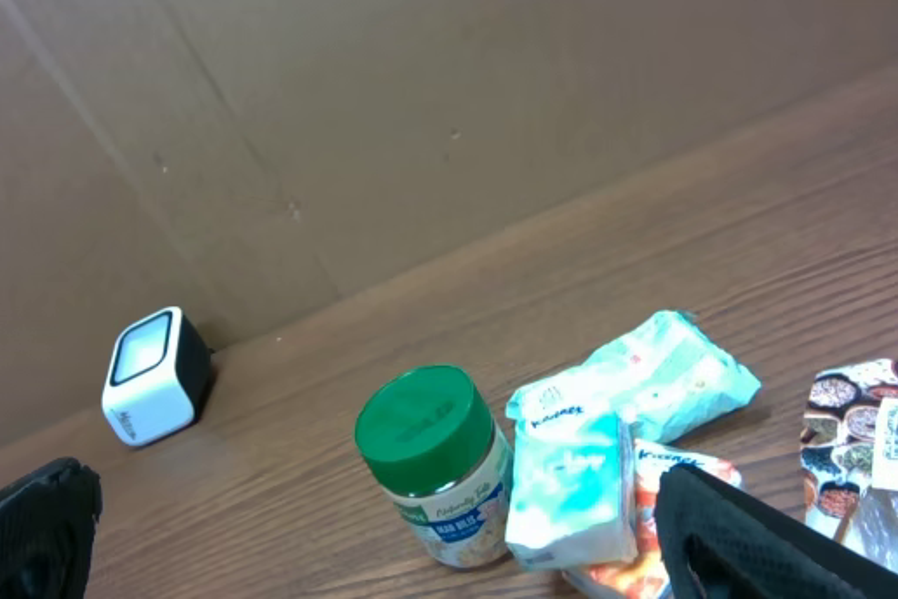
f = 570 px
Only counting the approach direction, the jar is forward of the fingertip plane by 13.1 cm.
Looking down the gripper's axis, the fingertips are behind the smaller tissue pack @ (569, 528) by 9.3 cm.
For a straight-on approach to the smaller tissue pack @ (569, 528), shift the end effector 7.3 cm right and 11.2 cm down.
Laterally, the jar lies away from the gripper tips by 1.8 cm right.
